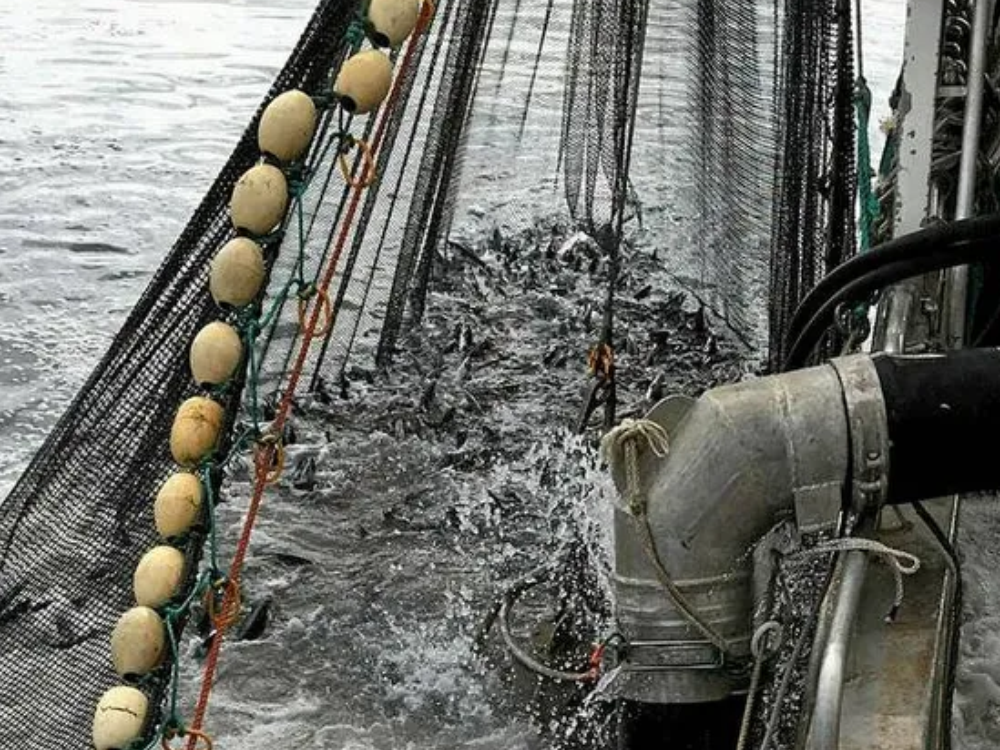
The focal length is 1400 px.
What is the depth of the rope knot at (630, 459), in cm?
270.9
